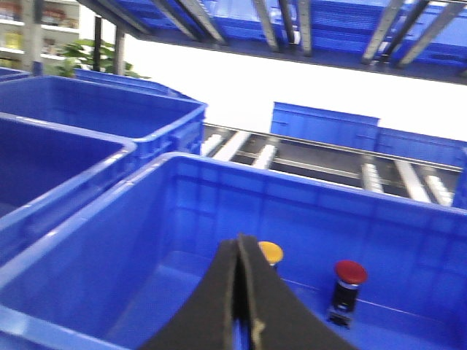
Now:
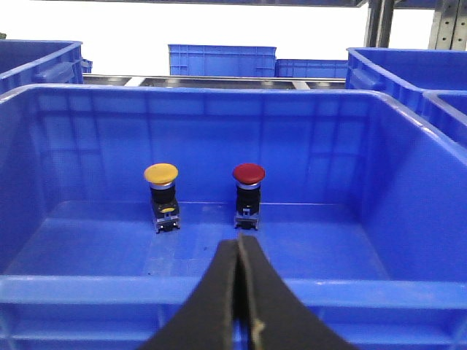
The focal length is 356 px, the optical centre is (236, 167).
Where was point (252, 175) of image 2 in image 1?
[354, 275]
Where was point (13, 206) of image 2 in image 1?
[141, 255]
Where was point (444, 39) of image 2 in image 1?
out of view
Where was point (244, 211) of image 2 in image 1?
[339, 307]
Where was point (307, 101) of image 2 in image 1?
[421, 213]
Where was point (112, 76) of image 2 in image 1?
[221, 126]
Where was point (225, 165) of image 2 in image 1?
[325, 254]
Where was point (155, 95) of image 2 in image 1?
[274, 180]
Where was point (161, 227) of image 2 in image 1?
hidden
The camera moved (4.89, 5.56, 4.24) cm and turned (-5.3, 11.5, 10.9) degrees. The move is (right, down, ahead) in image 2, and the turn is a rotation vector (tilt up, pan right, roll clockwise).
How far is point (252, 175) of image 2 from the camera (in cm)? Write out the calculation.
Same point in image 1: (354, 275)
Lens distortion: small
With the camera's turn undone = (354, 275) rotated by (5.3, -11.5, -10.9) degrees = (291, 220)
Disparity in y = 220 - 175 = 45 px
Pixels from centre = 220 - 167 = 53 px
Depth = (focal length * move down - pixels from centre * move ahead) / disparity = (356 * 5.56 - 53 * 4.24) / 45 = (1979.36 - 224.72) / 45 = 1754.64 / 45 = 39.0 cm
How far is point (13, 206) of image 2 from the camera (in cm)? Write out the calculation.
Same point in image 1: (141, 255)
Lens distortion: small
With the camera's turn undone = (141, 255) rotated by (5.3, -11.5, -10.9) degrees = (79, 250)
Disparity in x = 79 - 13 = 66 px
Pixels from centre = 79 - 236 = -157 px
Depth = (focal length * move right - pixels from centre * move ahead) / disparity = (356 * 4.89 - (-157) * 4.24) / 66 = (1740.84 - (-665.68)) / 66 = 2406.52 / 66 = 36.5 cm
